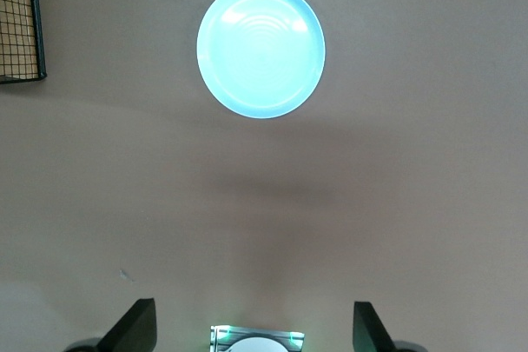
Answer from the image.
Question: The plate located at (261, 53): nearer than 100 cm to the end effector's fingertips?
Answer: Yes.

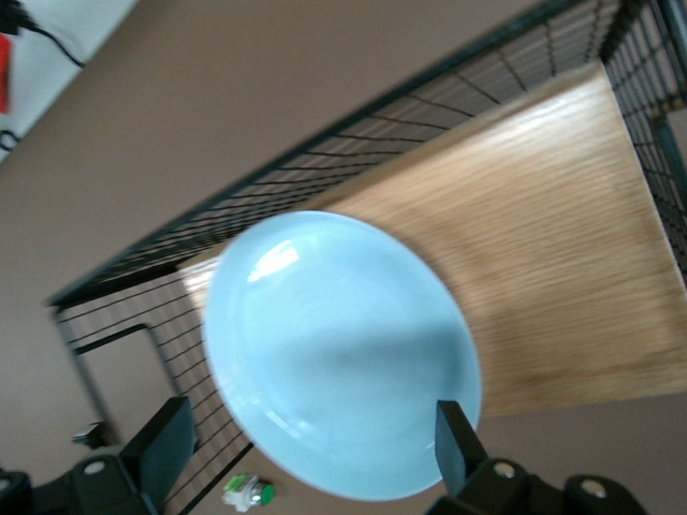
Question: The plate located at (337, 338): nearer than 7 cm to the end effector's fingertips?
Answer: No.

